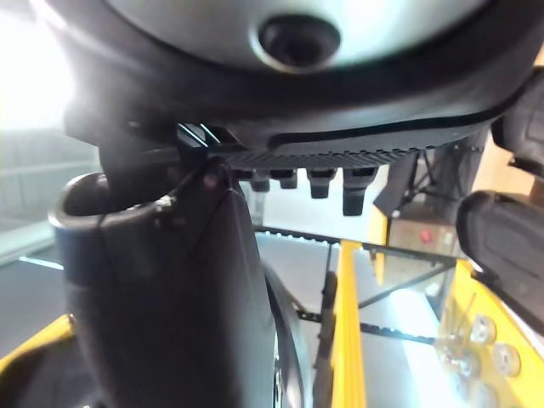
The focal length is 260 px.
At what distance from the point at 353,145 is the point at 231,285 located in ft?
0.164

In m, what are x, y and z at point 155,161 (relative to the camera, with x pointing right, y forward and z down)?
(-0.029, 0.062, -0.011)

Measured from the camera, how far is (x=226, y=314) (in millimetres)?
64

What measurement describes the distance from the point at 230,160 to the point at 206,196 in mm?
22

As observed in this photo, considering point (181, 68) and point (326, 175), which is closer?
point (181, 68)

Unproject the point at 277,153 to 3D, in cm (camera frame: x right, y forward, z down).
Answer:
(0.0, 7.6, -1.6)

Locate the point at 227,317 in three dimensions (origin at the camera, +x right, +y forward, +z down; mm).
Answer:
(-12, 64, 27)

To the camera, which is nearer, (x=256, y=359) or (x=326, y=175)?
(x=256, y=359)

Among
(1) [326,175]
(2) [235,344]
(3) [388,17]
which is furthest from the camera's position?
(1) [326,175]

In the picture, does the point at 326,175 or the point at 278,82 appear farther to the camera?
the point at 326,175

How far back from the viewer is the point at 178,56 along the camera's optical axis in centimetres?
4.9

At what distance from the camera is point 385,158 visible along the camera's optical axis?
85 millimetres

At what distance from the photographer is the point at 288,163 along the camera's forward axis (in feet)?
0.287

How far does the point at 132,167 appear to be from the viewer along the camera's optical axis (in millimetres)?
63

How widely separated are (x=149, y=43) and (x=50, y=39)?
2.2cm

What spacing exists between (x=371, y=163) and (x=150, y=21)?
74 mm

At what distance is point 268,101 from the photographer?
2.16 inches

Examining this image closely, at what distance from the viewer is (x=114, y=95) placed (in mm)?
55

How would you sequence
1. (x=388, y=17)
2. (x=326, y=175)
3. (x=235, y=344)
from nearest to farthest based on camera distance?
1. (x=388, y=17)
2. (x=235, y=344)
3. (x=326, y=175)

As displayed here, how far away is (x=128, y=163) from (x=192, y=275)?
0.032 meters

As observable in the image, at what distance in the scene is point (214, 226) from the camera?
0.062 m

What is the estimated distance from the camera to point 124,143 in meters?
0.062

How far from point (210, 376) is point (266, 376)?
31mm
